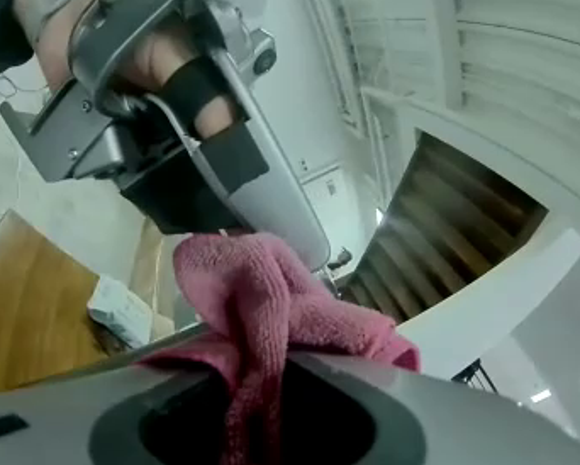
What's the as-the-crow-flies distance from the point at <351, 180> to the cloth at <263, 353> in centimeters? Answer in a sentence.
In the real scene, the point at <351, 180> and the cloth at <263, 353> are separated by 432 centimeters, point to point.
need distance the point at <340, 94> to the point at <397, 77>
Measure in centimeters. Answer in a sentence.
The direct distance between the point at <340, 94> and the point at <397, 77> works out to 91 centimeters.
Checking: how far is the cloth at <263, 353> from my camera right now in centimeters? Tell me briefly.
The cloth at <263, 353> is at a depth of 9 centimeters.
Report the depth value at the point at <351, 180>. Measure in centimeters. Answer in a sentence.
By my estimate, the point at <351, 180> is 419 centimeters from the camera.
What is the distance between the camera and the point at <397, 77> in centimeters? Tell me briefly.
The camera depth at the point at <397, 77> is 236 centimeters.
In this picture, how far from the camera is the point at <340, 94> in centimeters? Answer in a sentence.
The distance from the camera to the point at <340, 94> comes out to 310 centimeters.
